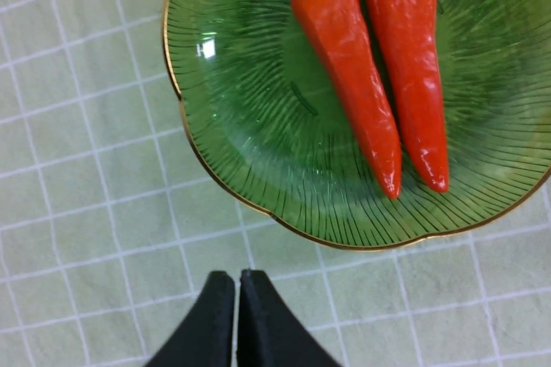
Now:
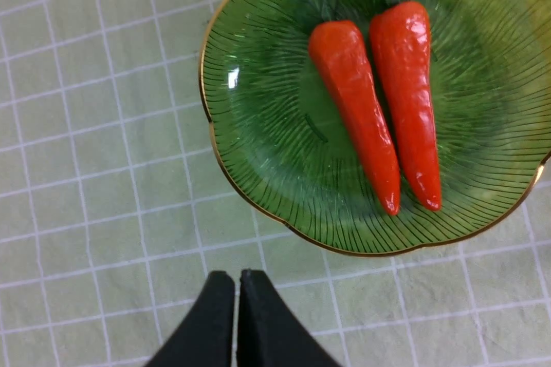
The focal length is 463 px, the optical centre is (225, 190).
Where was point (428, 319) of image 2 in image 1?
[434, 309]
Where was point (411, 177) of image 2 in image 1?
[414, 154]
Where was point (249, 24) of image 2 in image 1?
out of view
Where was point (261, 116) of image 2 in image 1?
[240, 88]
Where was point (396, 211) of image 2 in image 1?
[397, 193]
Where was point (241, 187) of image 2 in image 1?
[220, 174]
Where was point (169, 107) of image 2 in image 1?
[133, 80]
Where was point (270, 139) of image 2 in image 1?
[252, 114]
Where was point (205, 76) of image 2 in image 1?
[171, 44]
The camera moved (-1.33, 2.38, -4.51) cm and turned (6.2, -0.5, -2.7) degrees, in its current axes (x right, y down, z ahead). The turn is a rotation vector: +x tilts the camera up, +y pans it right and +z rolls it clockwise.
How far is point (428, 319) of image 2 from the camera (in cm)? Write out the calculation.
Same point in image 1: (434, 309)
Lens distortion: small
Corrected for the turn = (434, 309) rotated by (-6.2, 0.5, 2.7) degrees = (439, 375)
Disparity in y = 375 - 319 = 56 px
Pixels from centre = 375 - 190 = 185 px
Depth = (focal length * move down - pixels from centre * move ahead) / disparity = (463 * 2.38 - 185 * (-4.51)) / 56 = (1101.94 - (-834.35)) / 56 = 1936.29 / 56 = 34.6 cm
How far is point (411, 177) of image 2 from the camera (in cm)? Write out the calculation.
Same point in image 1: (414, 154)
Lens distortion: small
Corrected for the turn = (414, 154) rotated by (-6.2, 0.5, 2.7) degrees = (419, 213)
Disparity in y = 213 - 177 = 36 px
Pixels from centre = 213 - 190 = 23 px
Depth = (focal length * move down - pixels from centre * move ahead) / disparity = (463 * 2.38 - 23 * (-4.51)) / 36 = (1101.94 - (-103.73)) / 36 = 1205.67 / 36 = 33.5 cm
